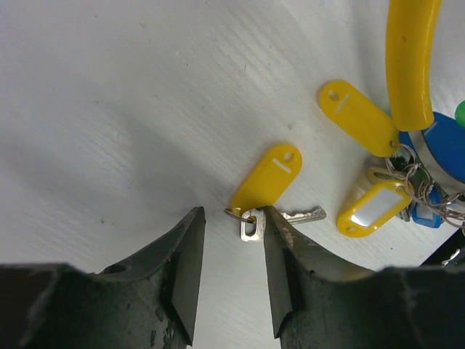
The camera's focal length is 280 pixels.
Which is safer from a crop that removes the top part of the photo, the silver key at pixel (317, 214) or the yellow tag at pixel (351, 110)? The silver key
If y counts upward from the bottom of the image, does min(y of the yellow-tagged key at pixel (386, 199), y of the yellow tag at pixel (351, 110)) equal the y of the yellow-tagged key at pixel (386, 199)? Yes
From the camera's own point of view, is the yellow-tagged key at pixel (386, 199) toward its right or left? Right
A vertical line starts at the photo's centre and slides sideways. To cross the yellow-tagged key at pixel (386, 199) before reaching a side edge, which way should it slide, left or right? Right
